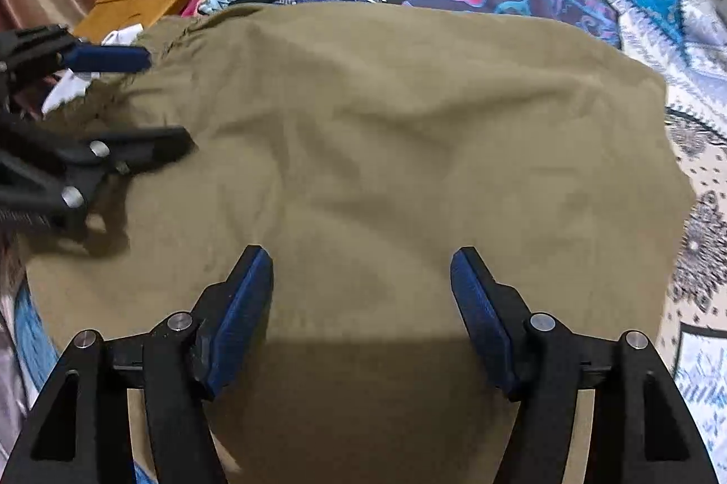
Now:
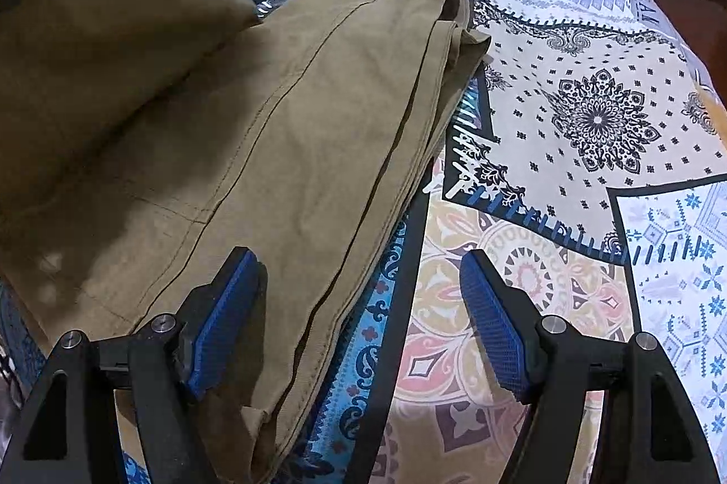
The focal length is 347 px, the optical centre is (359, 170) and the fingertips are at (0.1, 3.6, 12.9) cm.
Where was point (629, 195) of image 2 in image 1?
[692, 332]
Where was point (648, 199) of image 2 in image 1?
[703, 341]
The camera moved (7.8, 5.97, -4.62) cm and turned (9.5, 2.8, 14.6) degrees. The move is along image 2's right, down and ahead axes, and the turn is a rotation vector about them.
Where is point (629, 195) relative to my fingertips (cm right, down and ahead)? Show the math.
Match in image 1: (692, 332)
Lens distortion: too large to triangulate
Depth by eye ≈ 17.9 cm
Right of the camera ≈ 18.1 cm
Down from the camera ≈ 1.6 cm
From the fingertips = (right, down, depth) - fingertips = (18.1, 1.6, 17.9) - (0.1, 3.6, 12.9) = (18.0, -2.0, 5.0) cm
Between the fingers? no
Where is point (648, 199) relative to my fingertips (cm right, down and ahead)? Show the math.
Match in image 1: (703, 341)
Lens distortion: too large to triangulate
Depth by eye ≈ 17.0 cm
Right of the camera ≈ 19.3 cm
Down from the camera ≈ 1.9 cm
From the fingertips = (right, down, depth) - fingertips = (19.3, 1.9, 17.0) - (0.1, 3.6, 12.9) = (19.2, -1.7, 4.1) cm
Between the fingers? no
